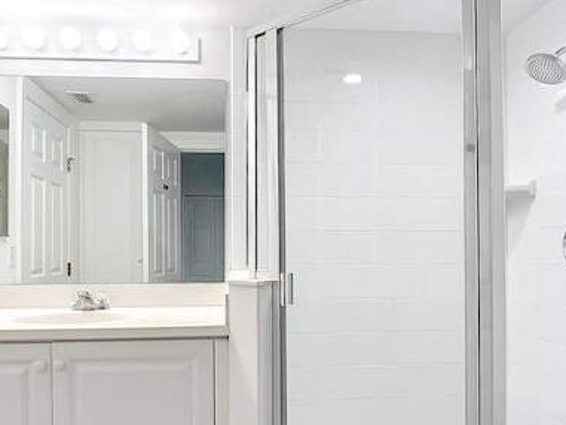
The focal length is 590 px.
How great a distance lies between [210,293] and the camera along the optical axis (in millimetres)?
2542

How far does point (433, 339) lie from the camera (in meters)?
1.68

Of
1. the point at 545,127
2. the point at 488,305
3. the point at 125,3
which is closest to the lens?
the point at 488,305

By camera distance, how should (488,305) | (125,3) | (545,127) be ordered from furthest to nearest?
(125,3), (545,127), (488,305)

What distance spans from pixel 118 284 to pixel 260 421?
967 millimetres

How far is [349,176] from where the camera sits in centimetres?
183

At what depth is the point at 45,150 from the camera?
2503 millimetres

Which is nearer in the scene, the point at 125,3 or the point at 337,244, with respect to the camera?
the point at 337,244

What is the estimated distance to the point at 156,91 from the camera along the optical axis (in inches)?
101

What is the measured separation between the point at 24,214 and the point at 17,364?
78 cm

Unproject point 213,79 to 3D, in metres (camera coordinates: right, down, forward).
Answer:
(-0.30, -0.57, 2.59)

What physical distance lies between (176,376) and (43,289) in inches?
34.3

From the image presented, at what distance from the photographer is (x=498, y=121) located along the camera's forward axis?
1487 mm

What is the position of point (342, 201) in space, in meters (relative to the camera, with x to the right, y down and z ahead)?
(0.18, -0.03, 1.84)

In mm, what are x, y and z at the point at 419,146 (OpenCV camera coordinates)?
(391, -187, 1718)

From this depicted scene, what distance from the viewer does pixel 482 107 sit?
1499 millimetres

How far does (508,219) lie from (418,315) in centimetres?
39

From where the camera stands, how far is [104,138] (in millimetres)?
2537

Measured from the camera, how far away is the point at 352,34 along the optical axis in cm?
182

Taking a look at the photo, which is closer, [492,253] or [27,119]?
[492,253]

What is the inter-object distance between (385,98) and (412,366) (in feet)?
2.64

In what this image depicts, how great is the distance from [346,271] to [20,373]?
43.6 inches
